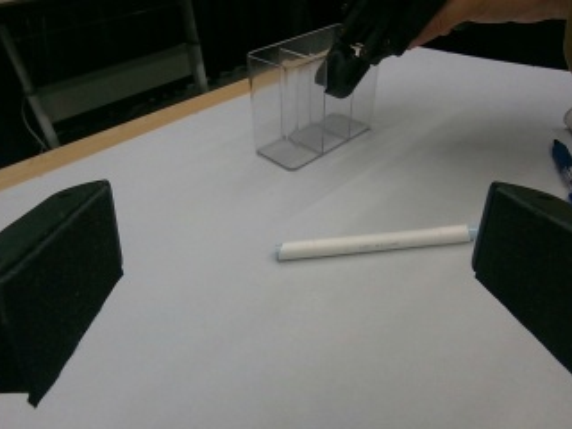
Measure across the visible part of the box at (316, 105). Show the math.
Physical span: about 11.6 cm
Edges: (294, 38), (331, 150)
Span in the image = sqrt((331 - 294)^2 + (150 - 38)^2) = 118 px
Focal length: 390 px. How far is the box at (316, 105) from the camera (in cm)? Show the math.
Distance = focal length * physical span / span in the image = 390 * 11.6 / 118 = 38.3 cm
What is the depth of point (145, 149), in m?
0.445
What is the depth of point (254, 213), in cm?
33.3
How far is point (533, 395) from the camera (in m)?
0.193
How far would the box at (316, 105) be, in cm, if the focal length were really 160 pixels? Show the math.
Distance = focal length * physical span / span in the image = 160 * 11.6 / 118 = 15.7 cm
